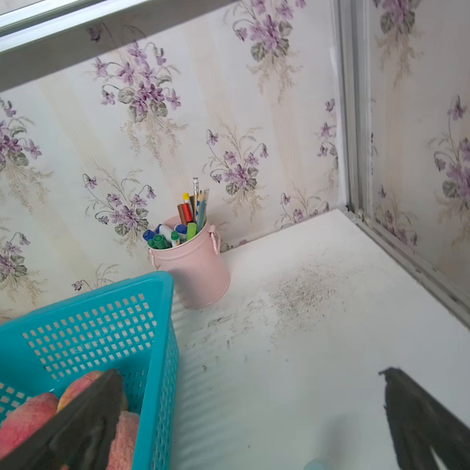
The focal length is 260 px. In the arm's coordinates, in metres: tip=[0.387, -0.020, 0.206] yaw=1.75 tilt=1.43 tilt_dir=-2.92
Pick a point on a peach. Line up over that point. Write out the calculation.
Peach: at (28, 418)
Where the gripper would land: below the picture
Offset right in the picture ≈ -0.283 m
Offset up in the picture ≈ 0.073 m
Picture right, in the arm's axes = (cos(yaw), sin(yaw)) = (cos(1.75), sin(1.75)) = (-0.178, 0.984)
Picture up, in the arm's axes = (-sin(yaw), cos(yaw)) = (-0.984, -0.178)
Move = offset right × picture right + offset up × picture up = -0.283 × (-0.178, 0.984) + 0.073 × (-0.984, -0.178) = (-0.021, -0.291) m
Goal = tip + move = (0.387, -0.020) + (-0.021, -0.291) = (0.366, -0.311) m
Length of the move = √((-0.021)² + (-0.291)²) = 0.292 m
Lined up before moving (within 0.02 m)? 0.292 ≥ 0.02, so no
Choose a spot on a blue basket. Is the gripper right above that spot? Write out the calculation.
Blue basket: at (109, 328)
Where the gripper would land: below the picture
Offset right in the picture ≈ -0.241 m
Offset up in the picture ≈ 0.173 m
Picture right, in the arm's axes = (cos(yaw), sin(yaw)) = (cos(1.75), sin(1.75)) = (-0.178, 0.984)
Picture up, in the arm's axes = (-sin(yaw), cos(yaw)) = (-0.984, -0.178)
Move = offset right × picture right + offset up × picture up = -0.241 × (-0.178, 0.984) + 0.173 × (-0.984, -0.178) = (-0.127, -0.268) m
Goal = tip + move = (0.387, -0.020) + (-0.127, -0.268) = (0.260, -0.288) m
Length of the move = √((-0.127)² + (-0.268)²) = 0.297 m
Lined up (within 0.02 m)? 0.297 ≥ 0.02, so no
